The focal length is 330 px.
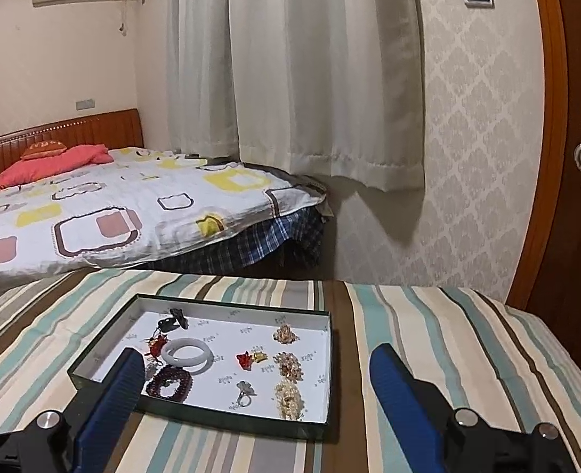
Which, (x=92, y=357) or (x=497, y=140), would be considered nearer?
(x=92, y=357)

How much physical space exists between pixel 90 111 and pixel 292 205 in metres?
2.33

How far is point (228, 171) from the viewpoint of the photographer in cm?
135.2

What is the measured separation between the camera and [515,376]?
379 millimetres

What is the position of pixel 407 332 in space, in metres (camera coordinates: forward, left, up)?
(0.487, -0.191, -0.149)

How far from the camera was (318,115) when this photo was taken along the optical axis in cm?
105.3

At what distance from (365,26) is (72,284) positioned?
3.288 ft

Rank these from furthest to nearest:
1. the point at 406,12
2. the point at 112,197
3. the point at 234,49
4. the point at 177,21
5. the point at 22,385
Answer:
the point at 177,21 → the point at 234,49 → the point at 112,197 → the point at 406,12 → the point at 22,385

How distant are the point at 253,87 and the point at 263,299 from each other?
99.5cm

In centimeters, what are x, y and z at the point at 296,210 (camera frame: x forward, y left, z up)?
(112.5, -2.2, 8.9)

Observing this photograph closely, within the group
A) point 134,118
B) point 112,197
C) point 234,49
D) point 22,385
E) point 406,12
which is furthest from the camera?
point 134,118

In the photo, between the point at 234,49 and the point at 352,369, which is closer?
the point at 352,369

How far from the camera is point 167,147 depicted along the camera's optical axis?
2385 millimetres

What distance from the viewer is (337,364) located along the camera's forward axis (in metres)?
0.42

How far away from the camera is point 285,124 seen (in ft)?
3.65

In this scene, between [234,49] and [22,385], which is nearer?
[22,385]

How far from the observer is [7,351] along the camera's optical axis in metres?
0.37

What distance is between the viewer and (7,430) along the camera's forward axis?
9.35 inches

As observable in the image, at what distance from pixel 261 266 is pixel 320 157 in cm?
42.4

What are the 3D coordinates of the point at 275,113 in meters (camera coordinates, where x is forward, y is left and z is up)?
(1.161, 0.049, 0.458)

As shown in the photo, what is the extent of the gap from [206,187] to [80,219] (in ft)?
1.51

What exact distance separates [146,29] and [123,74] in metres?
0.49

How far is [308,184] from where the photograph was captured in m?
1.24
